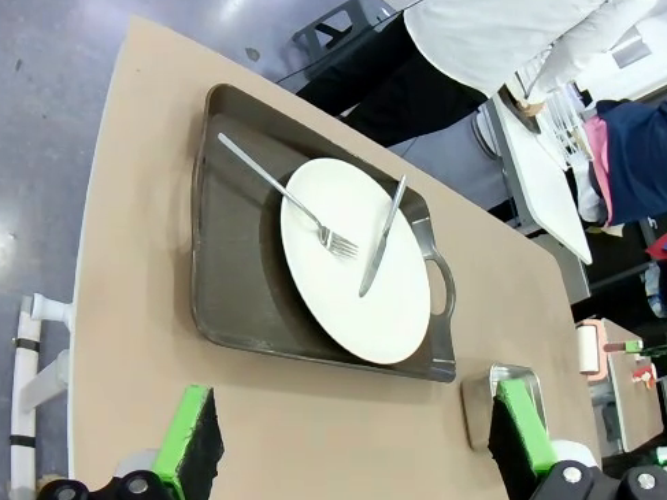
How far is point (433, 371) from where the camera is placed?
0.617m

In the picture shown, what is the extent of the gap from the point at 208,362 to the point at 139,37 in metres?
0.346

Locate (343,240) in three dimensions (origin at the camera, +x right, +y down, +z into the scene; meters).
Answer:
(0.011, -0.011, 0.574)

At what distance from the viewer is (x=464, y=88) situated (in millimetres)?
1155

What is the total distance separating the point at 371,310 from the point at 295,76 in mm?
1814

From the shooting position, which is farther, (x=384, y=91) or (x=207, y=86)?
(x=384, y=91)

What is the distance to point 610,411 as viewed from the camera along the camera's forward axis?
6.264 feet

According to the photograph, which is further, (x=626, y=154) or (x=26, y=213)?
(x=626, y=154)

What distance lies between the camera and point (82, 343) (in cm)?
33.2

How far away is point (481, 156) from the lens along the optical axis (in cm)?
379.4

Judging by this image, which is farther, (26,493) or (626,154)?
(626,154)

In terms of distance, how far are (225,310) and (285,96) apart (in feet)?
1.023

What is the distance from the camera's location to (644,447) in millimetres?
1934

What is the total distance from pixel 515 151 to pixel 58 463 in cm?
146.9

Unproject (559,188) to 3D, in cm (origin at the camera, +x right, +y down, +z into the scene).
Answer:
(80.1, -22.2, 163.7)

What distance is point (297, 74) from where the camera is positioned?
216.1 centimetres

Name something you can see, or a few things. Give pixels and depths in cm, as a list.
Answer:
- plate (356, 259): 58.5 cm

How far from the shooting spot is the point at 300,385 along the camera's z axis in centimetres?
46.8
